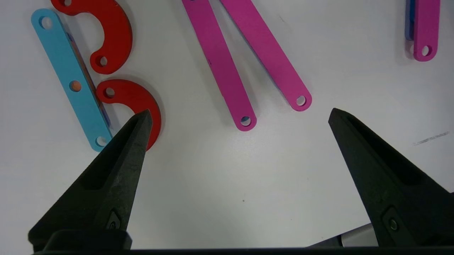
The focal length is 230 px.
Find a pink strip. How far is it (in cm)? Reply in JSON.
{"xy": [229, 93], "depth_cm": 20.2}
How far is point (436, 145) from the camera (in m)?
0.24
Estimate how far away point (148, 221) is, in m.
0.23
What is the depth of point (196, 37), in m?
0.20
